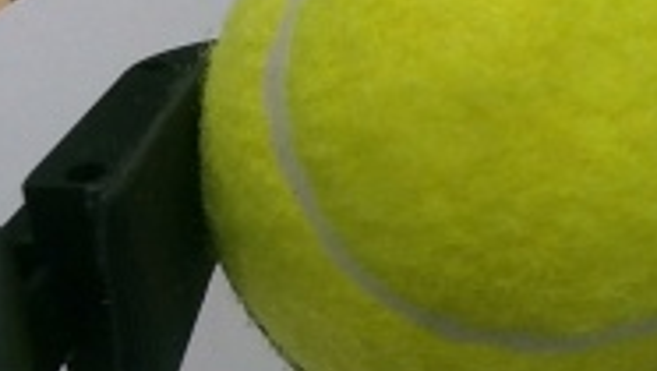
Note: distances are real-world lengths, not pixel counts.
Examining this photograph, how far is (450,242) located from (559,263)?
1.1cm

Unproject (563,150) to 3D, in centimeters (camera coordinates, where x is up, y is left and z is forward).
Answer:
(0.4, -2.3, 7.4)

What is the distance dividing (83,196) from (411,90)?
0.033m

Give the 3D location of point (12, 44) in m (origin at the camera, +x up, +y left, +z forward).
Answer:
(0.058, 0.126, 0.327)

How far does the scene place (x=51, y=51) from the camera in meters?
0.323

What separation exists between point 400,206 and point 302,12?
0.078ft

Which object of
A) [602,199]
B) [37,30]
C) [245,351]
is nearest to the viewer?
[602,199]

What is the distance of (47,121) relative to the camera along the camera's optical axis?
0.989 ft

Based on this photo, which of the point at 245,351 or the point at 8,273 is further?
the point at 245,351

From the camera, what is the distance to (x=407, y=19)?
0.077 metres

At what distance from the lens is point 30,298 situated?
80 mm

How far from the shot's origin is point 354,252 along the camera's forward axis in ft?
0.265

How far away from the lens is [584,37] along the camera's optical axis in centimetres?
7.5

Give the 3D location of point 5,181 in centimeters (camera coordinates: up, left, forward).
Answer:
(0.2, 11.1, 28.5)

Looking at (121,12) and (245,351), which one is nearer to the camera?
(245,351)

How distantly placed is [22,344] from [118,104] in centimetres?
3.6

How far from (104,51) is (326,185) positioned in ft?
0.865

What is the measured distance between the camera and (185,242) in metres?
0.097

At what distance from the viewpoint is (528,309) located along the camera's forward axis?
0.076 metres

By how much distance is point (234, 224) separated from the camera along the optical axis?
0.297ft

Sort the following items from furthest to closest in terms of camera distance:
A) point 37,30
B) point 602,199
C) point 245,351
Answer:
1. point 37,30
2. point 245,351
3. point 602,199

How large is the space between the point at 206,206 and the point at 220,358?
15.2 cm

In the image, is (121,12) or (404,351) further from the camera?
(121,12)
